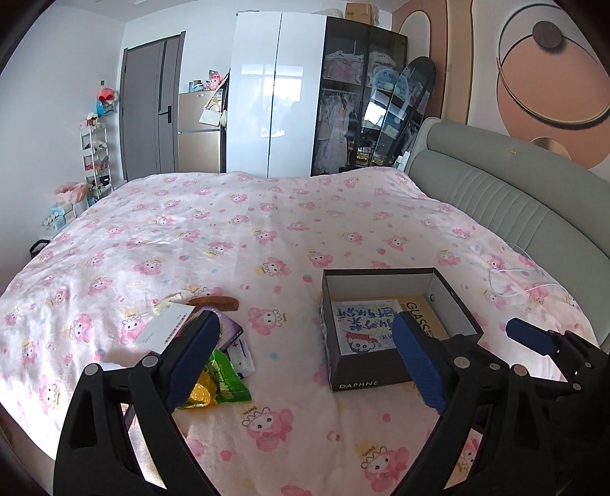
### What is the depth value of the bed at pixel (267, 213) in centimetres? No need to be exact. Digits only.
94

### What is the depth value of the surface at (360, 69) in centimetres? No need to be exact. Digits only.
168

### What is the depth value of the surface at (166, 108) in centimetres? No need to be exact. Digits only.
200

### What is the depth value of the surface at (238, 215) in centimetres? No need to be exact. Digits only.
91

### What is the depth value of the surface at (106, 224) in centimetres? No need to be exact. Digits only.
73

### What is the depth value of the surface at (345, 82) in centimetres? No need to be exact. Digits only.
174

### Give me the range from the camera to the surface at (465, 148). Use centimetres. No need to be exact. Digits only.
95

